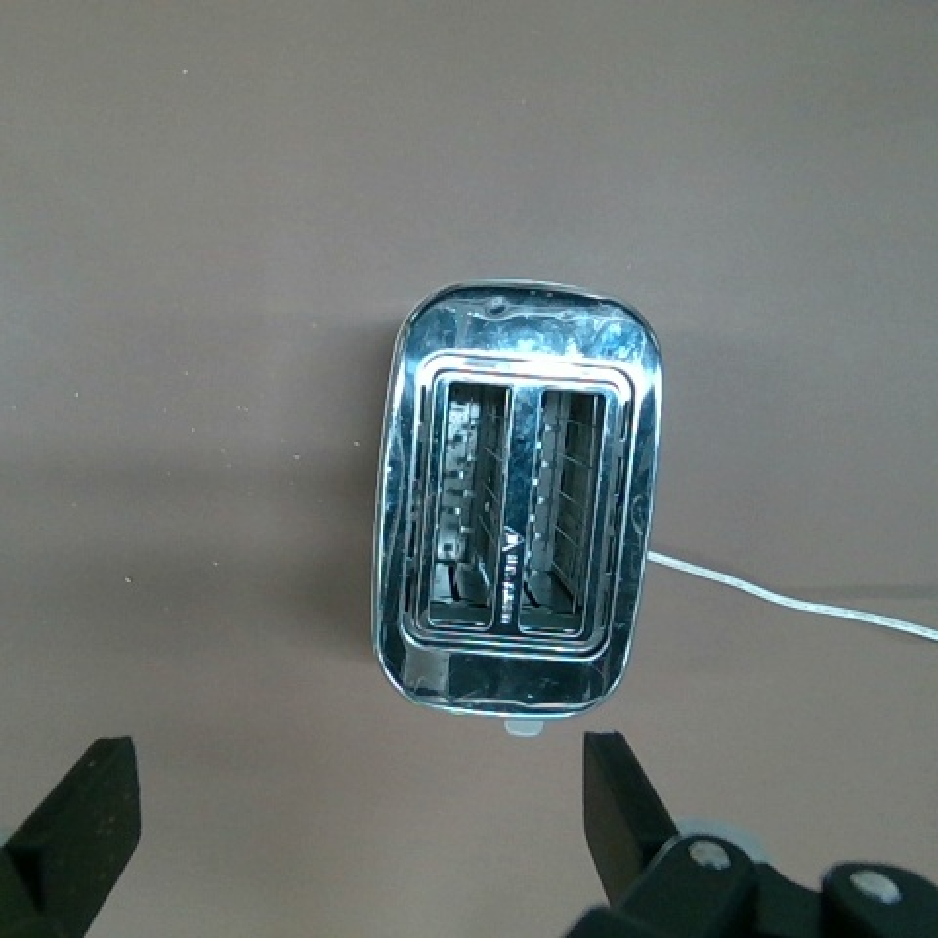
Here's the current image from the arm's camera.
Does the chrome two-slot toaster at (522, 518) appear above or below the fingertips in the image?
above
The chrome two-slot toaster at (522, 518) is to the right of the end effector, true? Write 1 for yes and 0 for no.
1
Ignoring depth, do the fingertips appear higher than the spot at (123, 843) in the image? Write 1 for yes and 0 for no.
1
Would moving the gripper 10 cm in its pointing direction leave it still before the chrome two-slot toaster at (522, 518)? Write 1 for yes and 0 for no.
1
